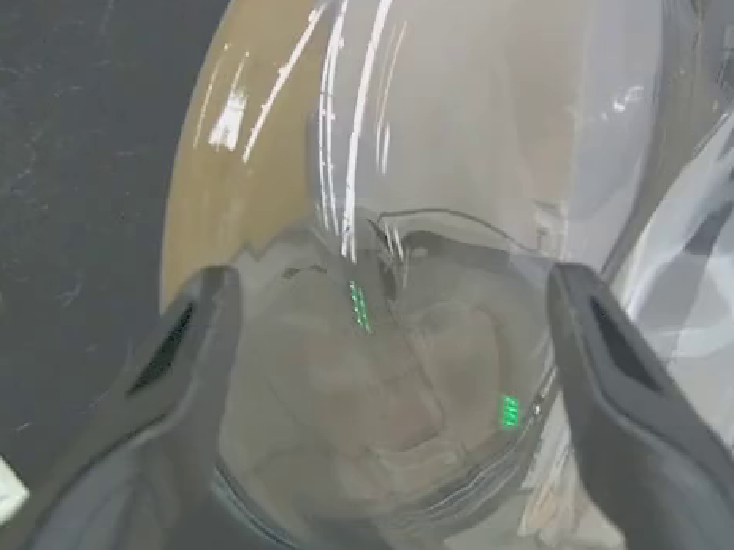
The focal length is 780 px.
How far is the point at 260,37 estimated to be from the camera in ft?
0.686

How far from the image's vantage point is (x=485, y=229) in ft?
0.720

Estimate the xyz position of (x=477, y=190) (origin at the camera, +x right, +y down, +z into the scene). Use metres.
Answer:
(0.031, -0.024, 0.219)

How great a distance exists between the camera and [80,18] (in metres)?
0.180

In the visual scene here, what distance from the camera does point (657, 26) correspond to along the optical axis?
0.244m

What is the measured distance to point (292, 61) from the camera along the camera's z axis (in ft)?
0.693

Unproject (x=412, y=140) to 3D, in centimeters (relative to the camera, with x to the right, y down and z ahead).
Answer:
(1.3, -3.7, 21.2)

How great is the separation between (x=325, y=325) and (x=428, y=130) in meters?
0.062

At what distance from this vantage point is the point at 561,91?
0.229m

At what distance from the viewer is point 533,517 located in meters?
0.237

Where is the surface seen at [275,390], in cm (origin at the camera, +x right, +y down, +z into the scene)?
(-2.6, 3.3, 22.6)

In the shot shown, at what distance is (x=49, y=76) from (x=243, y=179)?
0.182 feet

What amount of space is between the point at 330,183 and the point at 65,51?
7.1 cm

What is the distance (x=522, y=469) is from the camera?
0.232m

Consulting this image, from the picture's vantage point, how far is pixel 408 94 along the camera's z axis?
0.210 m
